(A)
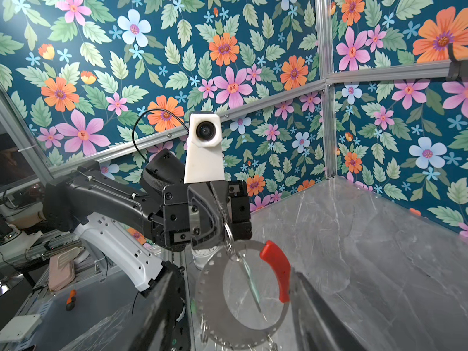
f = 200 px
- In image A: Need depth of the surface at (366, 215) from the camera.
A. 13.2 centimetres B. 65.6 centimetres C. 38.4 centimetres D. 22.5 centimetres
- B. 65.6 centimetres
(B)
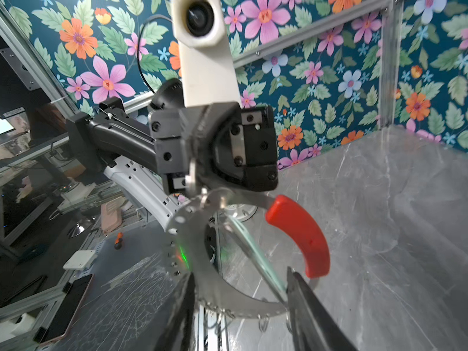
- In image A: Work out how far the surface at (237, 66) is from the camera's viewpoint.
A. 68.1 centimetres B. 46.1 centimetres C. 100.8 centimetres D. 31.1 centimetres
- A. 68.1 centimetres
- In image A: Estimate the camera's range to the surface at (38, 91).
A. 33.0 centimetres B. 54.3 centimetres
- B. 54.3 centimetres
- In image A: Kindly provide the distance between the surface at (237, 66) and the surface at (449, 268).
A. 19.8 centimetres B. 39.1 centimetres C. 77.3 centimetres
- C. 77.3 centimetres
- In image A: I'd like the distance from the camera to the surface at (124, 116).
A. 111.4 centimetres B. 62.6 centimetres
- B. 62.6 centimetres
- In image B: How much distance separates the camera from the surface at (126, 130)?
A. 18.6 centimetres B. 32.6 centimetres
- B. 32.6 centimetres
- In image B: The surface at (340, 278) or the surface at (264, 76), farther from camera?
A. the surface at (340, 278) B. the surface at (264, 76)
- B. the surface at (264, 76)
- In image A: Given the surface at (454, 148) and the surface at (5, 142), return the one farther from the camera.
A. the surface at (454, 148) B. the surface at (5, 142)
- B. the surface at (5, 142)
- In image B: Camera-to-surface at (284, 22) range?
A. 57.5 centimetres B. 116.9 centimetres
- A. 57.5 centimetres
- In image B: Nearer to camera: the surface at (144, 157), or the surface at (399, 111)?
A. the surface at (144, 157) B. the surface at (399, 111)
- A. the surface at (144, 157)
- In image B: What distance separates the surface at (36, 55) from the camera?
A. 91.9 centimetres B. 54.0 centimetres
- B. 54.0 centimetres
